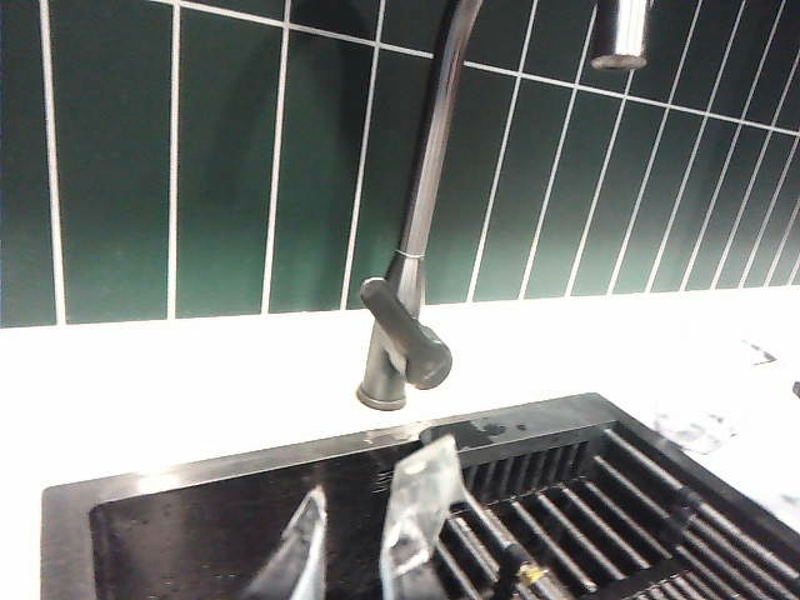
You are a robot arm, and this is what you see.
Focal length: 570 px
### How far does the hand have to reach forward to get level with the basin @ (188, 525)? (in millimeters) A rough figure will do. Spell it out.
one hundred ninety-five millimetres

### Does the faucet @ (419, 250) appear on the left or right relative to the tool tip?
right

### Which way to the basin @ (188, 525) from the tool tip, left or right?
left

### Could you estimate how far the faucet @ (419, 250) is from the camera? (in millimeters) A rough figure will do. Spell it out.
four hundred sixty-three millimetres

